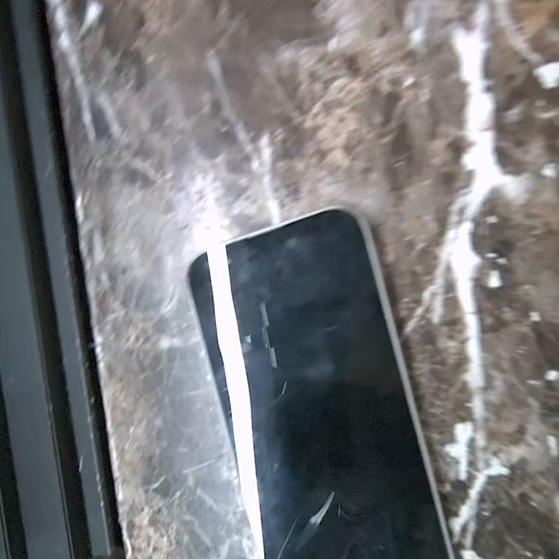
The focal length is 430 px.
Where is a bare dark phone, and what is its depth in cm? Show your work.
Location: (327, 418)
Edge pixels: (235, 451), (415, 407)
Size in the image = √((415 - 235)² + (451 - 407)²) = 185 px
Physical size ≈ 7.2 cm
Depth = focal length × physical size / size in the image = 430 × 7.2 / 185 = 16.7 cm
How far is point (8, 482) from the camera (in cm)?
17.8
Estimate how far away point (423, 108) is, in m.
0.16
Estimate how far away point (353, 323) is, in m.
0.16
